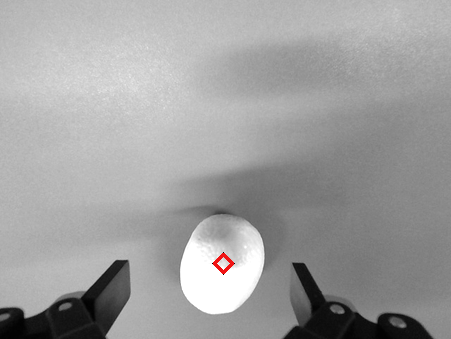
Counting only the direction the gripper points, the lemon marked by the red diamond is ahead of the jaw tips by 21 millimetres.
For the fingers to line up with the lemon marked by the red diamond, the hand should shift 7 millimetres right.
